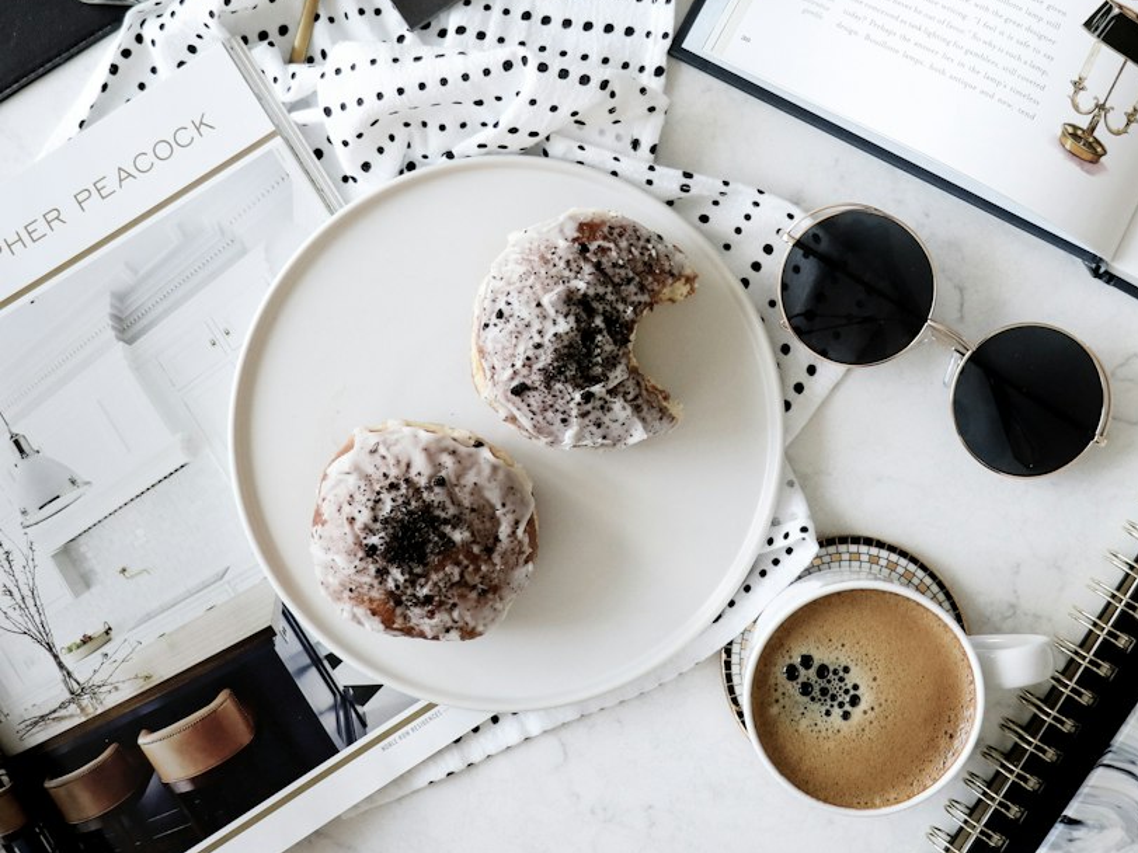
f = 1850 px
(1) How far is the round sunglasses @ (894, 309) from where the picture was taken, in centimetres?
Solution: 70.5
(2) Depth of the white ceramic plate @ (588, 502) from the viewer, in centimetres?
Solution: 70.2
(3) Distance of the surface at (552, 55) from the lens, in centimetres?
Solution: 72.0
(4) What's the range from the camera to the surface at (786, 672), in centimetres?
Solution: 67.5
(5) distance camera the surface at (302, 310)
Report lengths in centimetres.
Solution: 70.1
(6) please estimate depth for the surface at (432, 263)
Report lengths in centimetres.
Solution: 70.4
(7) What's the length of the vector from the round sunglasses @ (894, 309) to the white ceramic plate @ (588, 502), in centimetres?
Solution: 13.8
